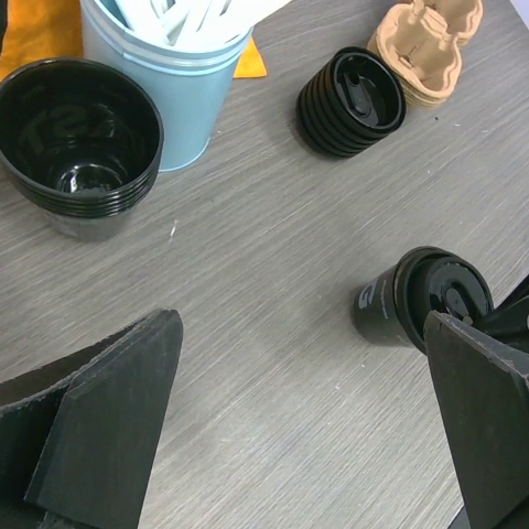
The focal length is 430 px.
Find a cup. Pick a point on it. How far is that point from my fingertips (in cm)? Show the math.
Where the fingertips would meet: pixel (302, 320), depth ≈ 14.9 cm
Cup: pixel (76, 132), depth ≈ 30.0 cm
Ahead = object depth − fingertip depth = 30.0 − 14.9 = 15.1 cm
Right of the fingertips ≈ -16.1 cm
Down from the fingertips ≈ -11.2 cm
Total distance = √(ahead² + right² + down²) = √(15.1² + (-16.1)² + (-11.2)²) = 24.8 cm
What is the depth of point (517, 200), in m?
0.57
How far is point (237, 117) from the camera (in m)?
0.43
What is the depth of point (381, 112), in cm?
43.1
